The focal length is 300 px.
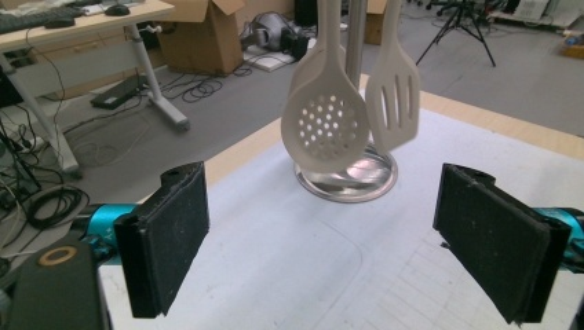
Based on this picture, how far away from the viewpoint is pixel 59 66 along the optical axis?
1.459 metres

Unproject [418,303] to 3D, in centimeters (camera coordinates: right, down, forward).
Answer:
(12.1, 13.3, 28.5)

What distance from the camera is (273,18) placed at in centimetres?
236.4

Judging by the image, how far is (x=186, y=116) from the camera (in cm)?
180.6

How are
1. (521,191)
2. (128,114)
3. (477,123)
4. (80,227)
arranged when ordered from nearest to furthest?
(80,227) < (521,191) < (477,123) < (128,114)

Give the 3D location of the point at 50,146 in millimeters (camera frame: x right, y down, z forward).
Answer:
(-1304, -98, 1597)

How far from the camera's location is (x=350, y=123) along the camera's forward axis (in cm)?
31.8

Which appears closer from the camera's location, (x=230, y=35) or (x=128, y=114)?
(x=128, y=114)

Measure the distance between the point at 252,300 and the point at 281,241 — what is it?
0.074 meters

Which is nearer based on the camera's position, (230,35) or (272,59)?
(230,35)

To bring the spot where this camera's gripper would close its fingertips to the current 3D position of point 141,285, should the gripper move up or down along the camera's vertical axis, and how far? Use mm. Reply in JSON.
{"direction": "down", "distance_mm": 20}

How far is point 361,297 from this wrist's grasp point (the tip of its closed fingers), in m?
0.225

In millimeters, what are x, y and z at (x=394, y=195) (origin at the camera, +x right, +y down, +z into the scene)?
(135, 41, 394)

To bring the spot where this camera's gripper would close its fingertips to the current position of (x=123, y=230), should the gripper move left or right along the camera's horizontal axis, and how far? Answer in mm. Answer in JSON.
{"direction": "left", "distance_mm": 46}

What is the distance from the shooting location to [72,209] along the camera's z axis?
126.2cm

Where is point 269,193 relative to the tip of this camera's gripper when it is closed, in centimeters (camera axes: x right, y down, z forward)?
(-4.1, 3.1, 29.4)

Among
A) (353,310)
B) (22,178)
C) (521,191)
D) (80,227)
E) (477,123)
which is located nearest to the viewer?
(80,227)

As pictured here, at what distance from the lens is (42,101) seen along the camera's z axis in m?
2.048

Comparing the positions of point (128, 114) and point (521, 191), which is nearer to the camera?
point (521, 191)

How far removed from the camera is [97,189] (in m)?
1.356

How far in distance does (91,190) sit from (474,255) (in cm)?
159.9

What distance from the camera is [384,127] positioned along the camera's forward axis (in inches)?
12.34

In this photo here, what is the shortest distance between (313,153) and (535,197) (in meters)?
0.295

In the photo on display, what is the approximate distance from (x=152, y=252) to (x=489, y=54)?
2.826 meters

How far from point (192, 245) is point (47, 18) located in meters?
1.521

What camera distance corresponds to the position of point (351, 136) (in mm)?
322

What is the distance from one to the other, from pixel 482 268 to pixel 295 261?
0.264m
